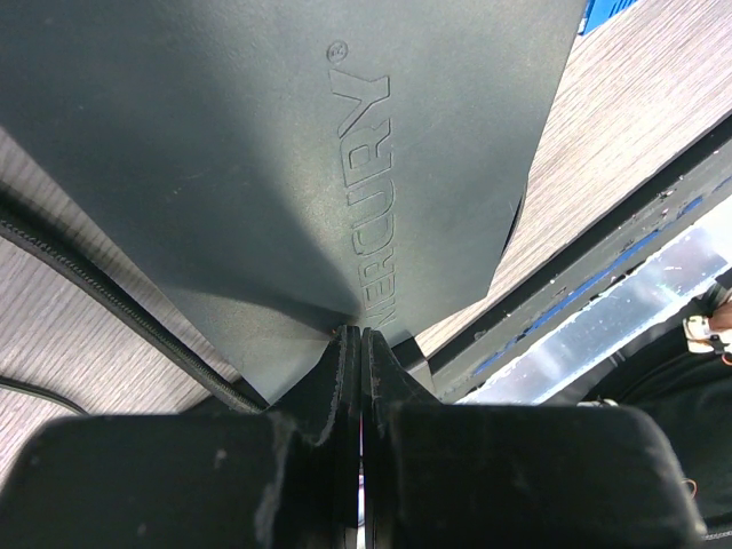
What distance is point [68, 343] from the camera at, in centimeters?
About 12.8 centimeters
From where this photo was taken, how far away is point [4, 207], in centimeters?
About 8.9 centimeters
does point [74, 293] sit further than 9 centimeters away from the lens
Yep
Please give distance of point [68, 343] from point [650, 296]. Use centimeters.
About 56.4 centimeters
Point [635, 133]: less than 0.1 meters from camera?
Nope
